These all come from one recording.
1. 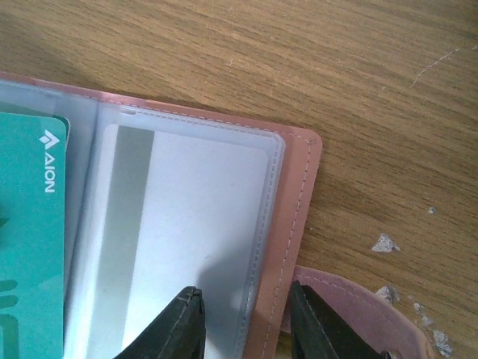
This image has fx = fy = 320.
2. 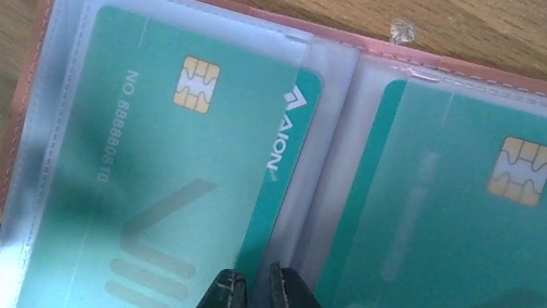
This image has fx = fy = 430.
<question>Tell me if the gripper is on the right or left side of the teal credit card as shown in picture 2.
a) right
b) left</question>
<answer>a</answer>
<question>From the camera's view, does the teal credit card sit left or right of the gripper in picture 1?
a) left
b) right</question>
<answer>a</answer>
